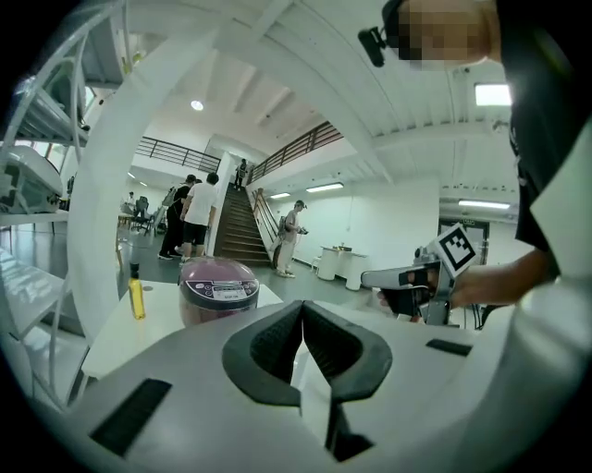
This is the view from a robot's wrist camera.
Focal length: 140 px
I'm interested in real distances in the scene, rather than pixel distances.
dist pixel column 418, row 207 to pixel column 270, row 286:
3.13 m.
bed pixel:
Not in the image.
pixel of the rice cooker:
column 217, row 288
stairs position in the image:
column 236, row 226
